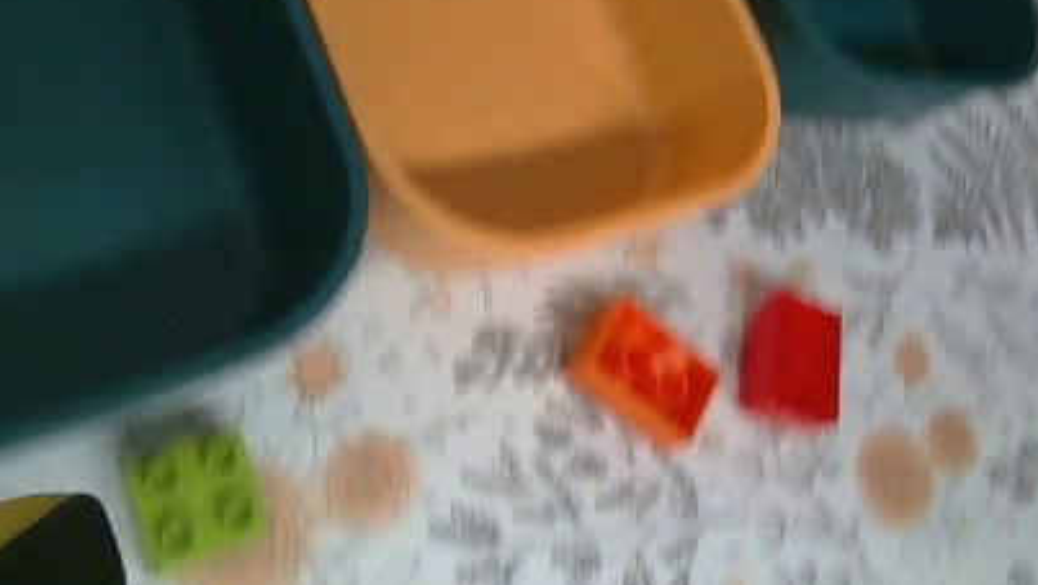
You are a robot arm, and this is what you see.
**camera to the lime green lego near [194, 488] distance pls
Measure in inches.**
10.8

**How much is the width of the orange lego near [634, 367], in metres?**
0.033

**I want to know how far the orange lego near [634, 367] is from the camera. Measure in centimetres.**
35.7

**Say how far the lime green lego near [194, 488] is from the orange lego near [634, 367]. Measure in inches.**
5.9

